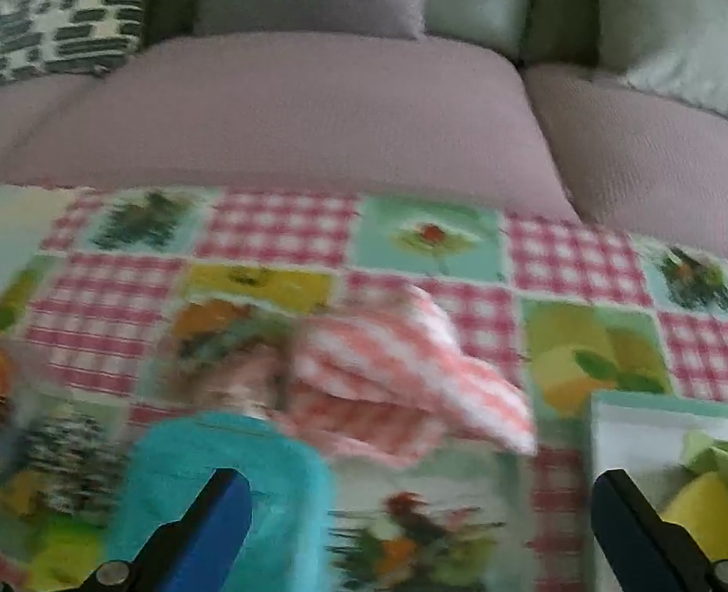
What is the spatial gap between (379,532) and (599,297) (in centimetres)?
24.0

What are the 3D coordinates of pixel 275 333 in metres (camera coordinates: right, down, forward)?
(-0.058, 0.024, 0.306)

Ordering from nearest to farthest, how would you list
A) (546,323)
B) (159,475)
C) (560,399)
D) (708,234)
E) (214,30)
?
(159,475) < (560,399) < (546,323) < (708,234) < (214,30)

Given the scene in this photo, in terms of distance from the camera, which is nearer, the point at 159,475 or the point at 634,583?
the point at 634,583

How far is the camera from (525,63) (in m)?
0.826

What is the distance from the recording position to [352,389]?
22.8cm

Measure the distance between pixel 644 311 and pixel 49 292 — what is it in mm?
473

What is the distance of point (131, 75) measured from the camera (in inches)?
25.54

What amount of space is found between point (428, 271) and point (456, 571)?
20.9cm

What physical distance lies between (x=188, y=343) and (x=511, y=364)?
21.0 cm

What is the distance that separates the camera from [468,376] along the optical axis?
217 millimetres

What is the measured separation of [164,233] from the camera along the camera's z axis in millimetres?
372

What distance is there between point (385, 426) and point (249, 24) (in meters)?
0.759

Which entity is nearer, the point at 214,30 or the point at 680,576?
the point at 680,576

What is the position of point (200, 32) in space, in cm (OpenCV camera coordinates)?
(-30.6, -48.1, 74.0)

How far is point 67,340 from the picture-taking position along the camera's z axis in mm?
297

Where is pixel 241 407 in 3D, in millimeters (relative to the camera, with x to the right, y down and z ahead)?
(-63, 55, 232)

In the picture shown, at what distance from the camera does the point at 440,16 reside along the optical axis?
77.7cm

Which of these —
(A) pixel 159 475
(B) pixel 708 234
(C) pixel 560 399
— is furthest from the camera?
(B) pixel 708 234

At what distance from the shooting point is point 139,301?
321 millimetres

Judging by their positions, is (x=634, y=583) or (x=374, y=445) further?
(x=374, y=445)

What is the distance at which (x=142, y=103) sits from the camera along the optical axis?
566 mm

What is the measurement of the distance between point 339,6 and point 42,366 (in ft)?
2.251
